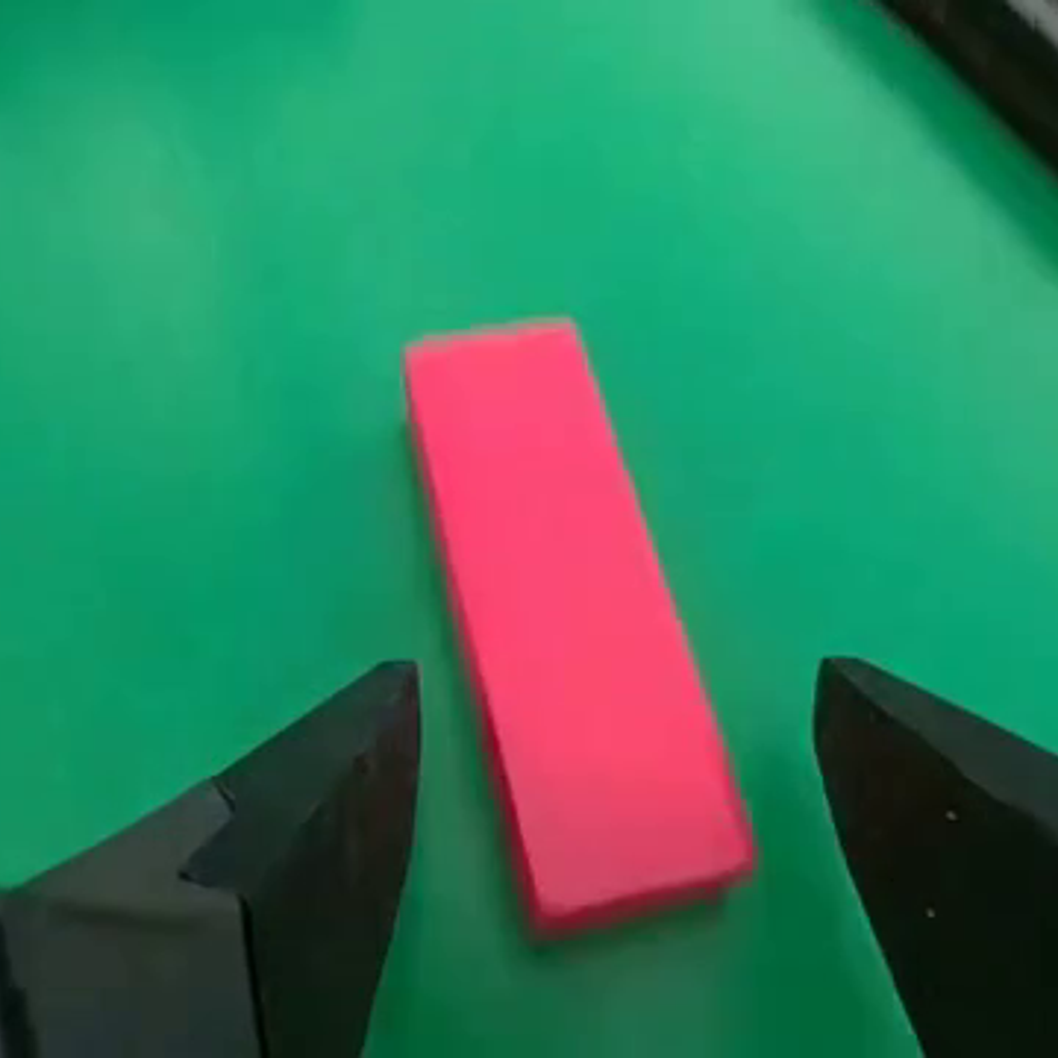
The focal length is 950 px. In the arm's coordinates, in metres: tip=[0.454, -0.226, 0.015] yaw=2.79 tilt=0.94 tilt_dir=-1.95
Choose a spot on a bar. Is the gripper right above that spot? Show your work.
Bar: pixel (571, 612)
Where the gripper would land: (611, 699)
Offset right in the picture ≈ -0.004 m
Offset up in the picture ≈ 0.011 m
Picture right, in the arm's axes = (cos(yaw), sin(yaw)) = (cos(2.79), sin(2.79)) = (-0.939, 0.344)
Picture up, in the arm's axes = (-sin(yaw), cos(yaw)) = (-0.344, -0.939)
Move = offset right * picture right + offset up * picture up = -0.004 * (-0.939, 0.344) + 0.011 * (-0.344, -0.939) = (0.000, -0.012) m
Target = tip + move = (0.454, -0.226) + (0.000, -0.012) = (0.454, -0.238) m
Distance to move = sqrt(0.000^2 + (-0.012)^2) = 0.012 m
Lined up (within 0.02 m)? 0.012 < 0.02, so yes
